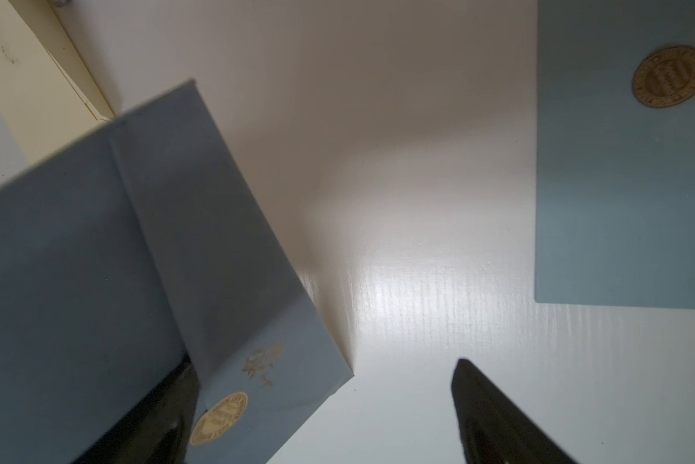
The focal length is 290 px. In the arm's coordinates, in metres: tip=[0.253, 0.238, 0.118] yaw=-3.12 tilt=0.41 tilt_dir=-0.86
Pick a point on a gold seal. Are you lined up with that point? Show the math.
Gold seal: pixel (656, 90)
Where the gripper would land: (366, 267)
Gap right in the picture ≈ 0.144 m
Gap up in the picture ≈ 0.102 m
Picture right, in the arm's axes = (cos(yaw), sin(yaw)) = (cos(-3.12), sin(-3.12)) = (-1.000, -0.022)
Picture up, in the arm's axes = (-sin(yaw), cos(yaw)) = (0.022, -1.000)
Move = gap right · picture right + gap up · picture up = 0.144 · (-1.000, -0.022) + 0.102 · (0.022, -1.000) = (-0.142, -0.105) m
Goal = tip + move = (0.253, 0.238) + (-0.142, -0.105) = (0.111, 0.133) m
Distance to move = √((-0.142)² + (-0.105)²) = 0.177 m
Lined up (within 0.02 m)? 0.177 ≥ 0.02, so no
